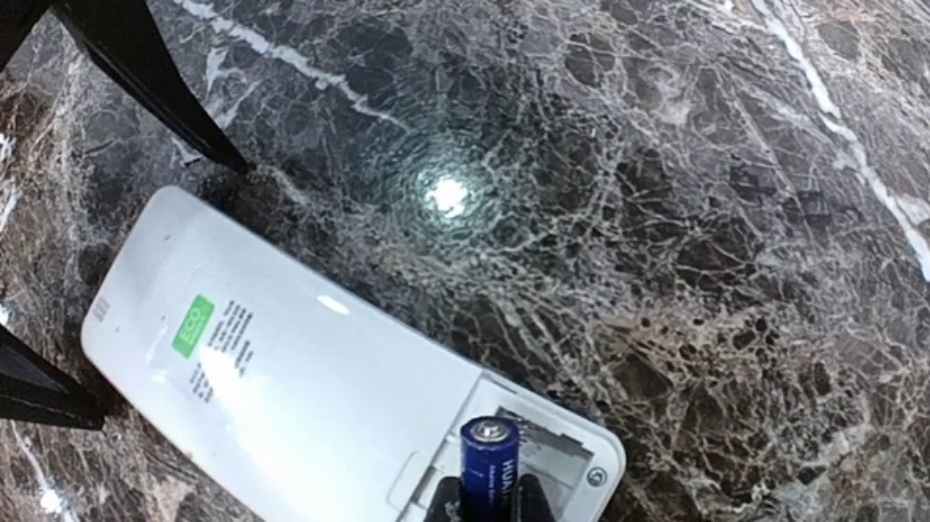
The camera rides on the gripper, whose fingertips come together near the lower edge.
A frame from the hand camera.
Distance and direction, both horizontal and vertical, from the gripper's aim to the battery at (491, 439) (millimetres)?
Answer:
Right 1 millimeter and up 19 millimeters.
Left or right of the claw is the green ECO sticker at (199, 311)?
A. left B. right
Answer:
A. left
If the end effector travels 20 millimeters straight along where it's pointed, does it stop short of the green ECO sticker at (199, 311)?
A. Yes B. No
Answer:
A. Yes
How far into the scene is the battery at (491, 439), counting from the camera?
A. 39 millimeters B. 85 millimeters C. 184 millimeters
Answer:
B. 85 millimeters
